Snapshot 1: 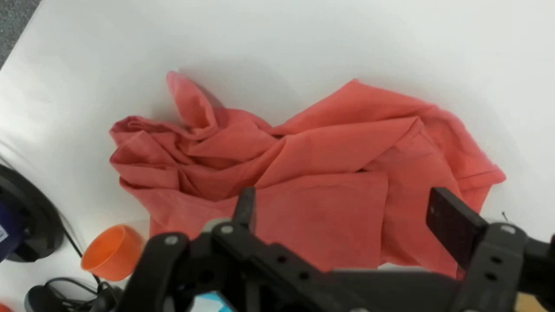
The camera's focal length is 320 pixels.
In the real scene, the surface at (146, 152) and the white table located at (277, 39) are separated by 14 centimetres, point to point.
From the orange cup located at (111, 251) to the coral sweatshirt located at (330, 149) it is 29 centimetres.
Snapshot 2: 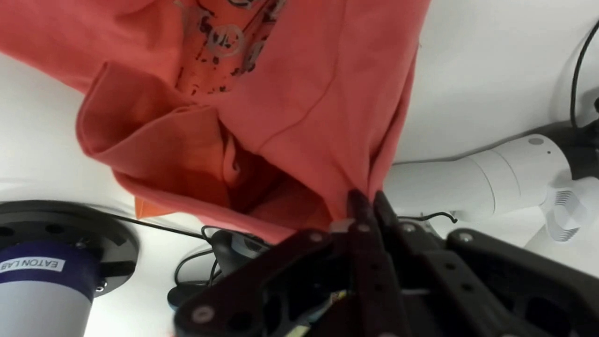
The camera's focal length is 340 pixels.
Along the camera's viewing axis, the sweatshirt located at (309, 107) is 17 centimetres out.
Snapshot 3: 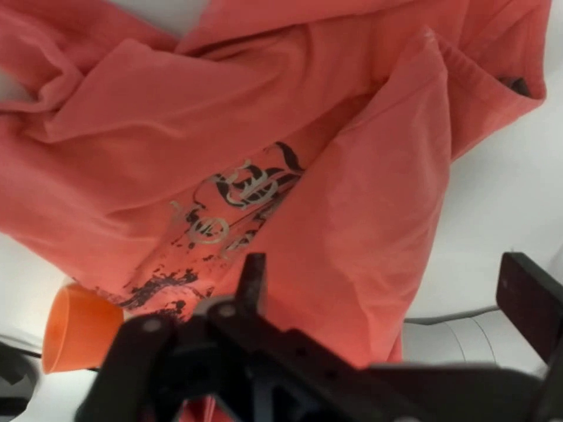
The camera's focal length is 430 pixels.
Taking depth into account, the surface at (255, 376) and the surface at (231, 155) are 16 centimetres apart.
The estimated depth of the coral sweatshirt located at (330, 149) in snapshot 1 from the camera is 26 centimetres.
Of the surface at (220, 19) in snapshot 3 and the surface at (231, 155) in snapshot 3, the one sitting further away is the surface at (231, 155) in snapshot 3.
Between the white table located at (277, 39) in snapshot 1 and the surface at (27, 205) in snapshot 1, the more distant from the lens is the surface at (27, 205) in snapshot 1.
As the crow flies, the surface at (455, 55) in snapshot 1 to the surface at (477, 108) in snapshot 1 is 5 centimetres.
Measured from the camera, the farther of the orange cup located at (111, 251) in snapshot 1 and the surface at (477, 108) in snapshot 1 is the orange cup located at (111, 251) in snapshot 1.
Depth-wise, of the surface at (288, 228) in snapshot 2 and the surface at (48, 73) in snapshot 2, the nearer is the surface at (288, 228) in snapshot 2.
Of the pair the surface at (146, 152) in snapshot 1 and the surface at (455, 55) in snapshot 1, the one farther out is the surface at (146, 152) in snapshot 1.
